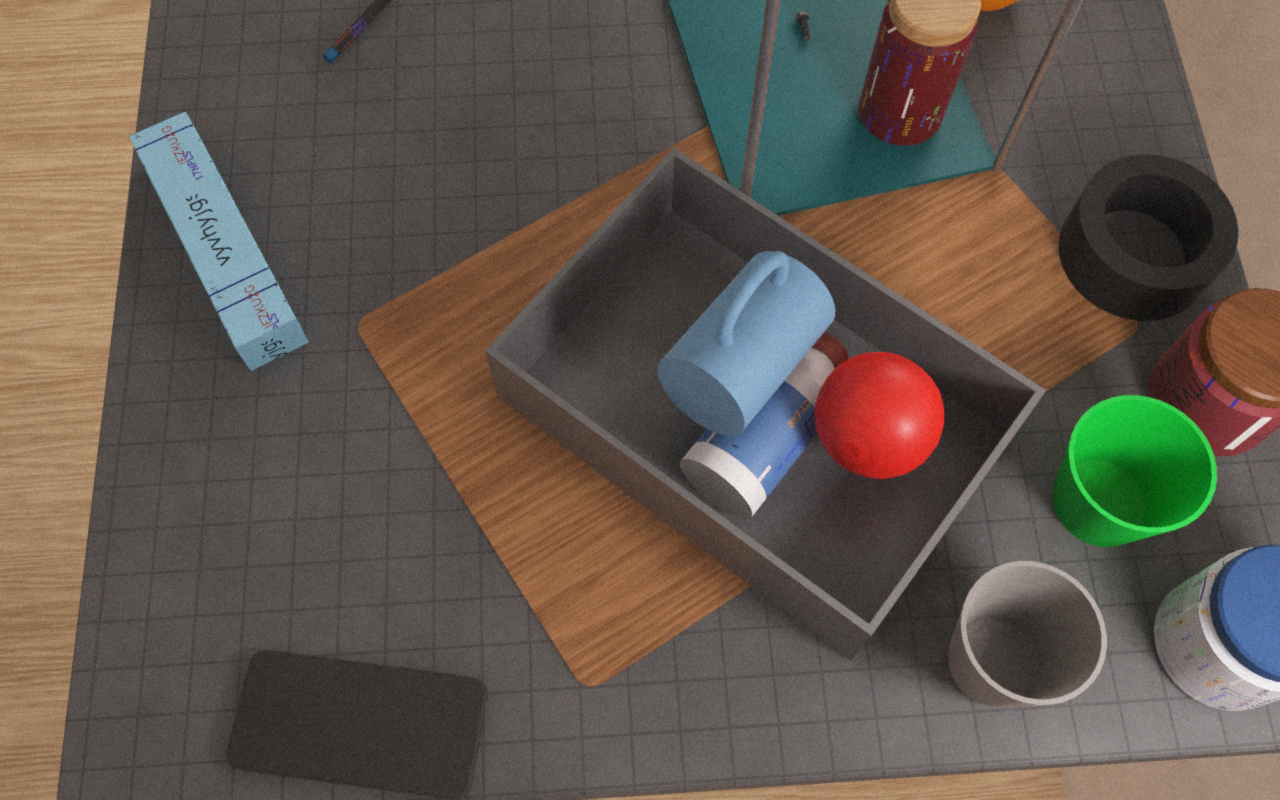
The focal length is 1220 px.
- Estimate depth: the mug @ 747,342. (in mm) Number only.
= 742
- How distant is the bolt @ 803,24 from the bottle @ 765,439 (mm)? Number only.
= 381
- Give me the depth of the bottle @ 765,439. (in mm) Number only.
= 782
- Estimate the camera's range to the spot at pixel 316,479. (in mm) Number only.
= 836
